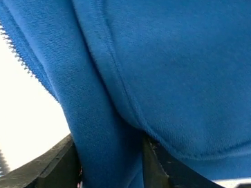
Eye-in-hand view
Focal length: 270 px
Operator: In this photo, does the surface at 165,33 lie less than 15 centimetres from the point the shot was taken from?
Robot: Yes
Operator: In this photo, does the jacket seen at 205,45 lie less than 20 centimetres from the point the shot was taken from?
Robot: Yes
Operator: In this photo, does the surface at 211,144 lie less than 18 centimetres from the point the shot was taken from?
Robot: Yes
Operator: In this photo, does the surface at 215,33 lie less than 5 centimetres from the point the shot was taken from?
Robot: No
